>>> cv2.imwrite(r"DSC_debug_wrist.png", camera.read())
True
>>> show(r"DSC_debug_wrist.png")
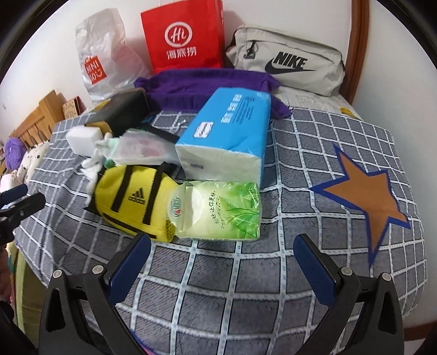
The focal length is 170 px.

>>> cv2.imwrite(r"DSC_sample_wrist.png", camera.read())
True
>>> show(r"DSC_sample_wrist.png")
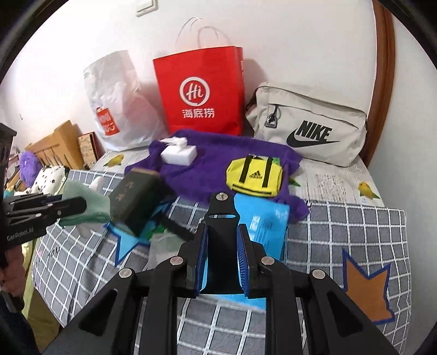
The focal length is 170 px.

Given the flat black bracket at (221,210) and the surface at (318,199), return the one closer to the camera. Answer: The flat black bracket at (221,210).
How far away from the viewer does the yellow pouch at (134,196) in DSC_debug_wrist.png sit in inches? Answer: 6.7 inches.
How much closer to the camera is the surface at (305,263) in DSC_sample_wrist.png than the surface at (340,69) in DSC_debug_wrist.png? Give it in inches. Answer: 4.6 inches.
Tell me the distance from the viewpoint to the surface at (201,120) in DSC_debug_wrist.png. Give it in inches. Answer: 7.0 inches.
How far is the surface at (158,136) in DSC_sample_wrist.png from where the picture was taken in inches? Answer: 19.6 inches.
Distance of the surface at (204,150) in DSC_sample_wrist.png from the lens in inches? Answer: 17.6 inches.
